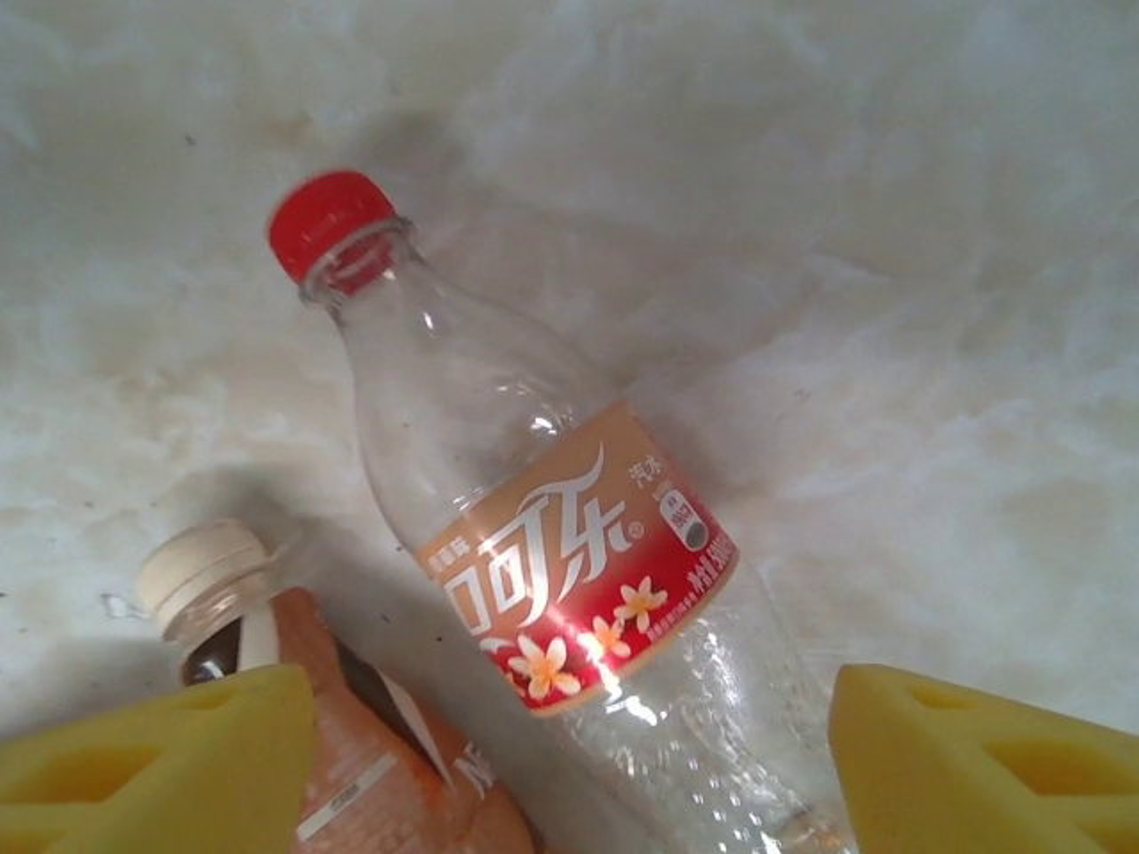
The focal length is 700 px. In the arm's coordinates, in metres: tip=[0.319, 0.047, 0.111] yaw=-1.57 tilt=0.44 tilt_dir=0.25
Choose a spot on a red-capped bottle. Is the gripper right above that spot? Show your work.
Red-capped bottle: pixel (552, 536)
Spot straight below the gripper: (597, 609)
Gap right in the picture ≈ -0.009 m
Gap up in the picture ≈ 0.014 m
Picture right, in the arm's axes = (cos(yaw), sin(yaw)) = (cos(-1.57), sin(-1.57)) = (0.001, -1.000)
Picture up, in the arm's axes = (-sin(yaw), cos(yaw)) = (1.000, 0.001)
Move = gap right × picture right + gap up × picture up = -0.009 × (0.001, -1.000) + 0.014 × (1.000, 0.001) = (0.014, 0.009) m
Goal = tip + move = (0.319, 0.047) + (0.014, 0.009) = (0.333, 0.056) m
Length of the move = √(0.014² + 0.009²) = 0.017 m
Lined up (within 0.02 m)? 0.017 < 0.02, so yes
